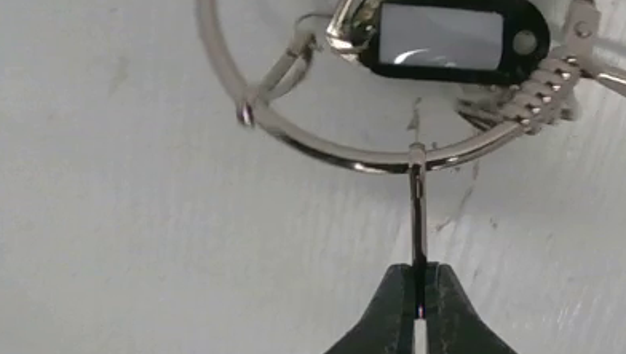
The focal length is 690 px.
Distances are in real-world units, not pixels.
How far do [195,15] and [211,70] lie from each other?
1.4 centimetres

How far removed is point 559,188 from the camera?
6.92 inches

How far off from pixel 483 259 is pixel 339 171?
4.7 cm

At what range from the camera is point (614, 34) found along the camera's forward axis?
160mm

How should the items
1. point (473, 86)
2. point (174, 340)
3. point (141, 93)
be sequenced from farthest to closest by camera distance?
1. point (174, 340)
2. point (141, 93)
3. point (473, 86)

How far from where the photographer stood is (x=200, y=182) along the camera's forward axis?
0.645 feet

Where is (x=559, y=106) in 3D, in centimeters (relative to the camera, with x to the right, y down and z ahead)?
(5.7, -1.7, 15.4)

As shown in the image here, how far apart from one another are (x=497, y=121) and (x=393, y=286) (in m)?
0.058

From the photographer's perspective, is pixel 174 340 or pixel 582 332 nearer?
pixel 582 332

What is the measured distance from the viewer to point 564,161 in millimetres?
173

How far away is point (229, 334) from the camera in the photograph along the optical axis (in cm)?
21.1

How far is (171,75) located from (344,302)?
7.8 centimetres

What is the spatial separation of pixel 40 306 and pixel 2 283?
0.013m

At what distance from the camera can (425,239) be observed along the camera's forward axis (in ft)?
0.614

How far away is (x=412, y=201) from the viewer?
7.21 inches

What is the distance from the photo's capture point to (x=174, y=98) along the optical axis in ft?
0.624

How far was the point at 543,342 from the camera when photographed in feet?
0.628

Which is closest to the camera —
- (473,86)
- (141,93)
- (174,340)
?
(473,86)

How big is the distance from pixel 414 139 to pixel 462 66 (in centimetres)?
2.9

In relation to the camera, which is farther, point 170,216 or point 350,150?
point 170,216

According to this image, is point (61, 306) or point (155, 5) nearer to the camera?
point (155, 5)

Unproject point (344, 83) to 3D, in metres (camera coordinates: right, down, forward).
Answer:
(0.009, -0.024, 0.179)

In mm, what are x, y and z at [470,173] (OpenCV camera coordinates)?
(42, -1, 180)
